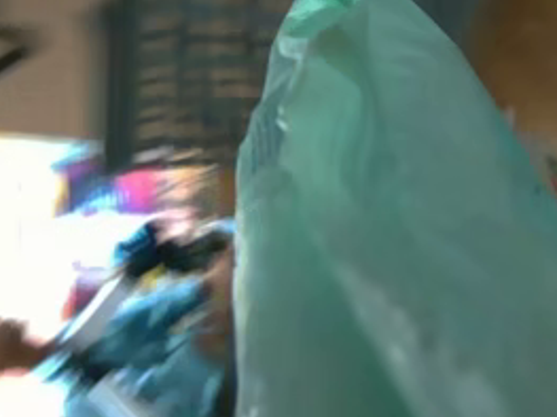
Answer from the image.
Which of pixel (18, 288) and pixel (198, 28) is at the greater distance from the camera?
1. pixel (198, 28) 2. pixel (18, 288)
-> 2. pixel (18, 288)
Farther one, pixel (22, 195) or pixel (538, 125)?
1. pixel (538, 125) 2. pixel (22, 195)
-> 2. pixel (22, 195)
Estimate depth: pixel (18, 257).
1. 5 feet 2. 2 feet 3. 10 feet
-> 3. 10 feet
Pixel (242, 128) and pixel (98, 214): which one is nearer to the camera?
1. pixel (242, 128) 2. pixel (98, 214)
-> 1. pixel (242, 128)
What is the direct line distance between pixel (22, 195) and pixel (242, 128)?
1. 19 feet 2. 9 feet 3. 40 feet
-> 2. 9 feet
